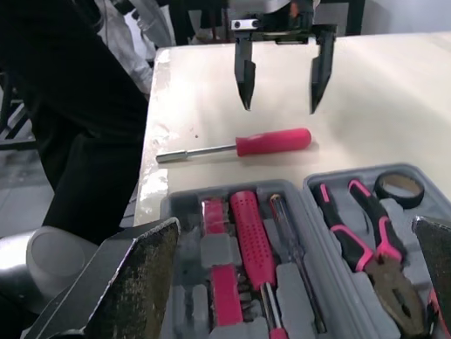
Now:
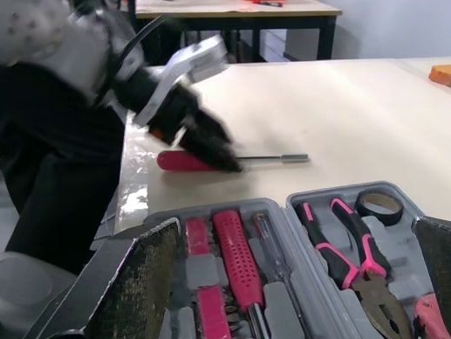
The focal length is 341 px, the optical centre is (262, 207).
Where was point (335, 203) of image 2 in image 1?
[353, 185]
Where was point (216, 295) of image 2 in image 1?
[229, 274]
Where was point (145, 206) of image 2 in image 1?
[165, 186]
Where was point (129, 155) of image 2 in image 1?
[151, 136]
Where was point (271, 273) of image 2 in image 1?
[285, 253]
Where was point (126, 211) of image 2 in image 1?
[146, 191]
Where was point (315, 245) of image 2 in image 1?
[330, 228]
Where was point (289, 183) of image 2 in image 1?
[307, 164]
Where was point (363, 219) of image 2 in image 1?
[381, 202]
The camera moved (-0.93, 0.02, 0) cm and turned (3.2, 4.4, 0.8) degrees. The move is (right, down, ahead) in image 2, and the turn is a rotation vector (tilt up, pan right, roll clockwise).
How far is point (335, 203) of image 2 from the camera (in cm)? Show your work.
In image 1: (353, 185)
Lens distortion: small
With the camera's turn undone = (353, 185) rotated by (-3.2, -4.4, -0.8) degrees = (325, 203)
Shift in x = 325 - 335 = -10 px
Pixels from centre = 325 - 262 = 63 px
Depth = (focal length * move right - pixels from centre * move ahead) / shift = (341 * (-0.93) - 63 * 0) / (-10) = (-317.13 - 0) / (-10) = -317.13 / (-10) = 31.7 cm
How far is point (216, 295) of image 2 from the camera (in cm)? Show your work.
In image 1: (229, 274)
Lens distortion: small
With the camera's turn undone = (229, 274) rotated by (-3.2, -4.4, -0.8) degrees = (203, 295)
Shift in x = 203 - 216 = -13 px
Pixels from centre = 203 - 262 = -59 px
Depth = (focal length * move right - pixels from centre * move ahead) / shift = (341 * (-0.93) - (-59) * 0) / (-13) = (-317.13 - 0) / (-13) = -317.13 / (-13) = 24.4 cm
